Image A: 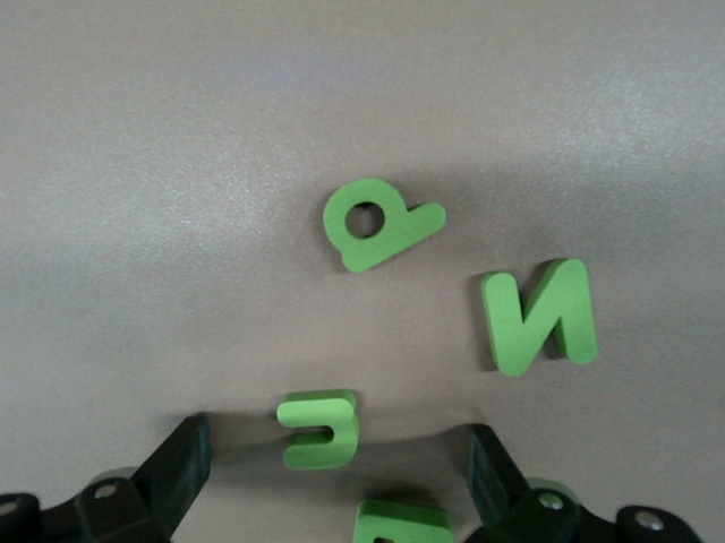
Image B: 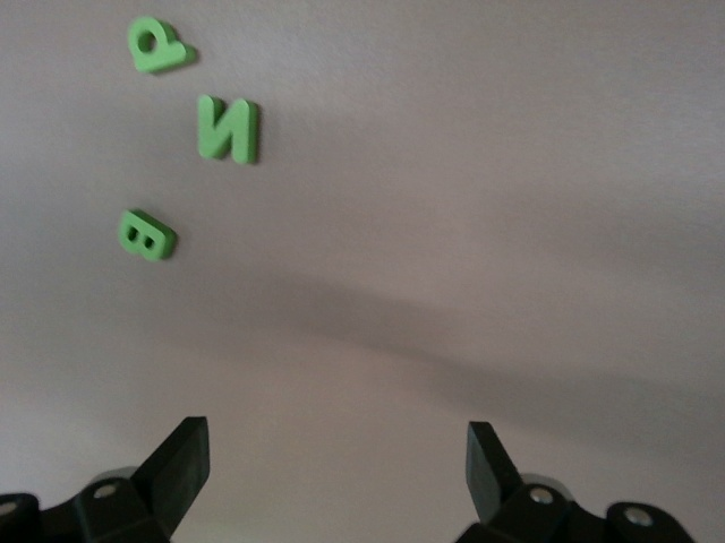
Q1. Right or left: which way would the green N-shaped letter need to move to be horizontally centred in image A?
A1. left

